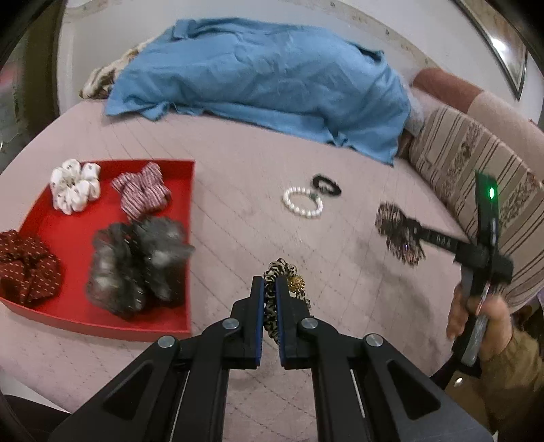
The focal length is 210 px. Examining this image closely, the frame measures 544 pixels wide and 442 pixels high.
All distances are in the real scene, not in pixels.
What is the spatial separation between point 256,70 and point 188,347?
24.19 inches

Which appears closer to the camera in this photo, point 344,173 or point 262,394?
point 262,394

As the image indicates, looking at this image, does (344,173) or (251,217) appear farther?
(344,173)

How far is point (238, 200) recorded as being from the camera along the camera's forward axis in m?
0.297

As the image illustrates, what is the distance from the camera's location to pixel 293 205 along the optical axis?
31.0cm

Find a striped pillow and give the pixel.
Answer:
(459,160)

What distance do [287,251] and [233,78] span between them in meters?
0.494

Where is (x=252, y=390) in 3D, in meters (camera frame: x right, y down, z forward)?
(-0.015, 0.138, 0.137)

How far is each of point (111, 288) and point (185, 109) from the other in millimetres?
539

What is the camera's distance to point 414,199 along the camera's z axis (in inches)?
19.04

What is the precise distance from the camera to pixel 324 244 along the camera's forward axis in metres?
0.279

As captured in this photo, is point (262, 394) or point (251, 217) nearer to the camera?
point (262, 394)

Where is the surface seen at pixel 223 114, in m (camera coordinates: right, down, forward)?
(-0.128, -0.313, 0.504)

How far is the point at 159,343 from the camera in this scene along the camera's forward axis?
0.064 m

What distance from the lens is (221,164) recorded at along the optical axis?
34.7 cm

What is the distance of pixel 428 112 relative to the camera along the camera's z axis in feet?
1.872

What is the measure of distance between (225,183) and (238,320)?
0.260 meters

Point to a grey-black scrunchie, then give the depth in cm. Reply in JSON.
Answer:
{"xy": [139, 262], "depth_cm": 14.1}

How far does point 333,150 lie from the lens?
0.537m
